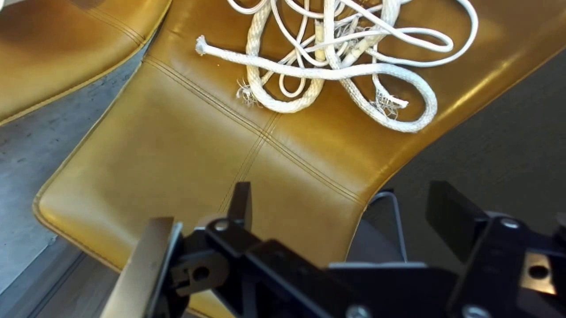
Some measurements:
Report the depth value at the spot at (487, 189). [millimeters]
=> The camera is separated from the spot at (487, 189) by 1390 millimeters.
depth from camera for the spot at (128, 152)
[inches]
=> The range from the camera to the spot at (128, 152) is 15.2 inches.
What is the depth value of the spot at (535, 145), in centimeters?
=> The spot at (535, 145) is at a depth of 126.8 centimeters.
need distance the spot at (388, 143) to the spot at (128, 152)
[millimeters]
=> The spot at (128, 152) lies at a distance from the spot at (388, 143) of about 371 millimeters.
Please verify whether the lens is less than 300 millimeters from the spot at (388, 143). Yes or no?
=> No.
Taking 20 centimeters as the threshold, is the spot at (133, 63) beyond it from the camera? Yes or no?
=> Yes.
